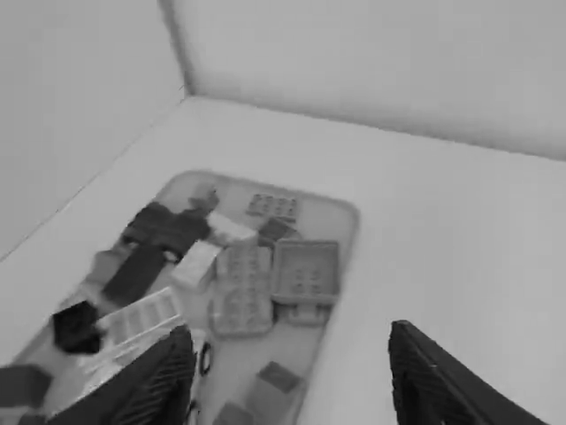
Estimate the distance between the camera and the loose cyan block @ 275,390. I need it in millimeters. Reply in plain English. The depth is 268 millimetres.
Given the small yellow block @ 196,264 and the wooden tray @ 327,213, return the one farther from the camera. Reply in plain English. The wooden tray, it's more distant.
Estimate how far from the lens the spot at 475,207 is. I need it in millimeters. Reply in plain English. 425 millimetres.
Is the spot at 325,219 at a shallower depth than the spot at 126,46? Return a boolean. True
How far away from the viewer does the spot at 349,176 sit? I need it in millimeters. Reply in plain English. Looks like 478 millimetres.
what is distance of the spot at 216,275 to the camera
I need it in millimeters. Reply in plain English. 378 millimetres or so.
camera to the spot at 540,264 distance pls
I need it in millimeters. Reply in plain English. Roughly 366 millimetres from the viewpoint.
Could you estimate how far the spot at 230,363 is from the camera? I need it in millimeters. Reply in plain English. The spot at 230,363 sits about 314 millimetres away.
